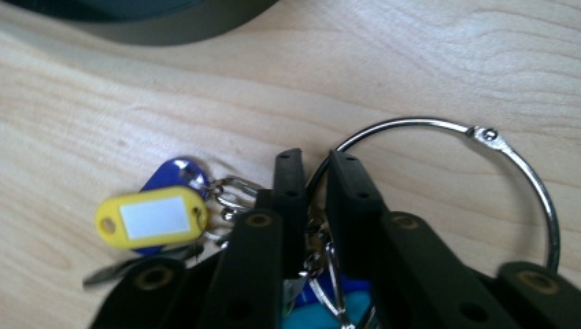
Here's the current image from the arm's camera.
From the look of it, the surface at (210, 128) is 4 inches from the camera.
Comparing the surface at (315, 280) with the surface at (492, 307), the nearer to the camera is the surface at (492, 307).
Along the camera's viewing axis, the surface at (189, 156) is 5 inches out.
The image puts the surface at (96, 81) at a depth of 5 inches.
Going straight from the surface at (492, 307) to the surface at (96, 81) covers 5 inches.
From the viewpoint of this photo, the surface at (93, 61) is 4 inches away.
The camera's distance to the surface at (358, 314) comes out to 4 inches.
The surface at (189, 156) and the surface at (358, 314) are 3 inches apart.
